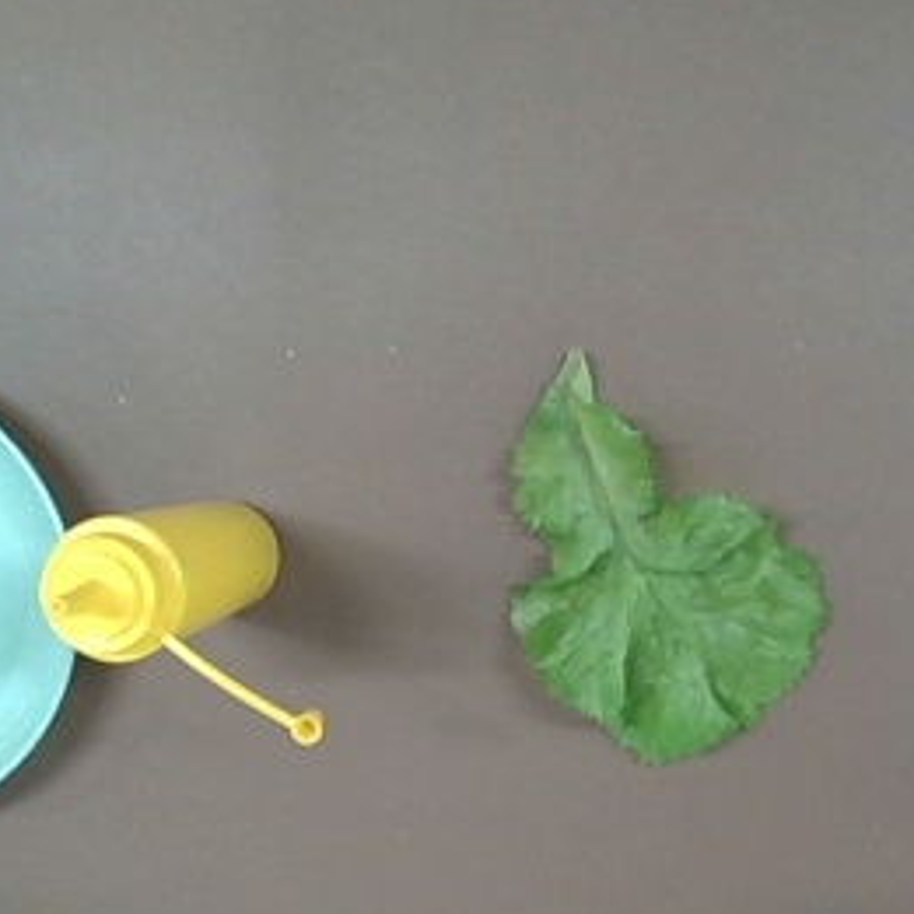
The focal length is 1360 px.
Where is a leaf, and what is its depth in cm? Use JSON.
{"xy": [677, 618], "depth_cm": 56.5}
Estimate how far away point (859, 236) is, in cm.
54.1
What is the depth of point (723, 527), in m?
0.543
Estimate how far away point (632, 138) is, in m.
0.539
